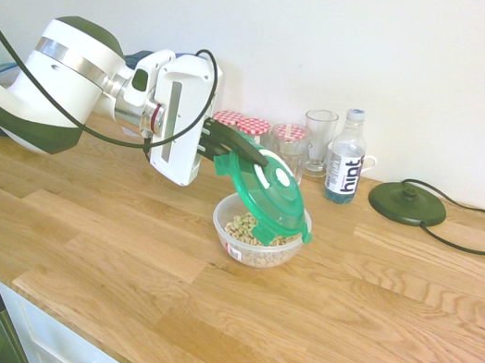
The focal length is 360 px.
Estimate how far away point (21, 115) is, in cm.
40.3
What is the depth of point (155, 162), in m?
0.566
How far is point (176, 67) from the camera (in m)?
0.447
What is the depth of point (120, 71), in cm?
50.4
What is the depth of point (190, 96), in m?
0.466
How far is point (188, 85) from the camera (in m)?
0.458
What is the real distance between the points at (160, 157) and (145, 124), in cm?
6.6
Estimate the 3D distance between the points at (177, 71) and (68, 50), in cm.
13.1
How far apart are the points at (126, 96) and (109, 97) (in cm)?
2.8
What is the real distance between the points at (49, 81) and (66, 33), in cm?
6.1
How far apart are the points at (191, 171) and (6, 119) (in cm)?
25.9
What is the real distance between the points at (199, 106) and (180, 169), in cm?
12.0
